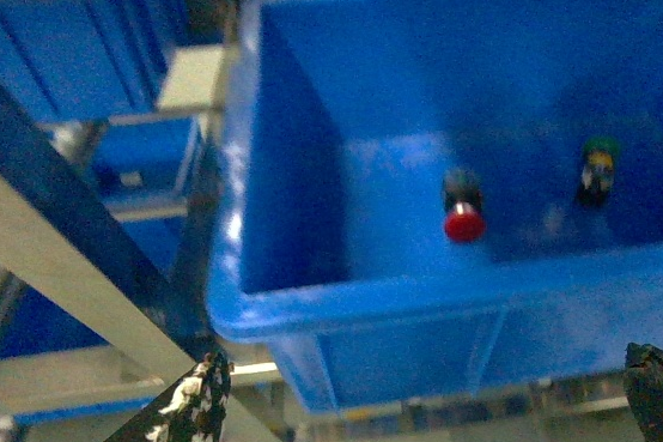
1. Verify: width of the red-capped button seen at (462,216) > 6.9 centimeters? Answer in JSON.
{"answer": false}
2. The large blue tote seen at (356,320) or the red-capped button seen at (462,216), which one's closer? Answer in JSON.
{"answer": "large blue tote"}
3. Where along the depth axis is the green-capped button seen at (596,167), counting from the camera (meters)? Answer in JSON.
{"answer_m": 0.484}
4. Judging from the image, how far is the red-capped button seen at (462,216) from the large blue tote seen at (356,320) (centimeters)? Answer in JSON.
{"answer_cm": 25.0}
